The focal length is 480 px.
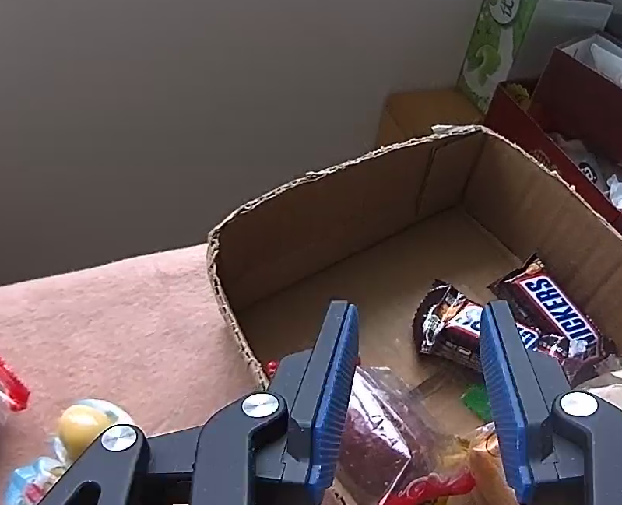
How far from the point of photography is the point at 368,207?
241 millimetres

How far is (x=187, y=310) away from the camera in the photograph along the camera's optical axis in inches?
9.35

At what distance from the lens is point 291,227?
8.56 inches

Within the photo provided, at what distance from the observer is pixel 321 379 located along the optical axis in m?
0.094

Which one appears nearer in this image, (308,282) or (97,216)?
(308,282)

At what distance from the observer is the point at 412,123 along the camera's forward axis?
2.472ft

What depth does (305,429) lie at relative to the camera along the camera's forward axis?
0.082 m

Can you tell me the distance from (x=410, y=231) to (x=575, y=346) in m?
0.114

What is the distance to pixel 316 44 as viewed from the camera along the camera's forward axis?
0.663 metres

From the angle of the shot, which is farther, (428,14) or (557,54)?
(428,14)

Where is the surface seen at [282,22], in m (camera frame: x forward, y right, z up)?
(0.614, -0.050, 0.316)

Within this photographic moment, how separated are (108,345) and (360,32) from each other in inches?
23.93

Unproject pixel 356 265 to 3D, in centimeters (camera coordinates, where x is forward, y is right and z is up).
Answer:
(25.6, 2.4, -0.7)

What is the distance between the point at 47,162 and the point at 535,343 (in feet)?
2.308

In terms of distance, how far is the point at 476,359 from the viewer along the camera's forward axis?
0.669 ft

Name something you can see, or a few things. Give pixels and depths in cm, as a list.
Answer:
- yellow candy (82, 426): 18.0 cm
- open cardboard box (351, 196): 22.8 cm
- dark red snack pack (374, 445): 15.1 cm
- pink-covered table (40, 313): 22.7 cm

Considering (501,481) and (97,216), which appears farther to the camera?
(97,216)

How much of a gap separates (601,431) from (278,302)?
18.7 centimetres
